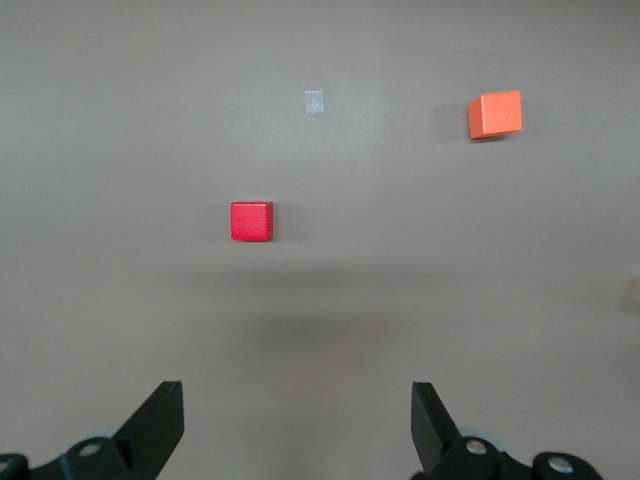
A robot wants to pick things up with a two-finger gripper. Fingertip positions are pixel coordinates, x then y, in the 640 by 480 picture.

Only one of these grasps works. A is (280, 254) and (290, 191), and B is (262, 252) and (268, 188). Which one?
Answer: B

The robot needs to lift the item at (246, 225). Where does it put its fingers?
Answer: [[228, 220], [279, 220]]

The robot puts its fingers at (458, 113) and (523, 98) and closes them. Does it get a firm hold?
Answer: Yes

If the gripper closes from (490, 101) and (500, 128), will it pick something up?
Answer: No

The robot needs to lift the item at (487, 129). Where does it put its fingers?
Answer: [[459, 122], [523, 109]]

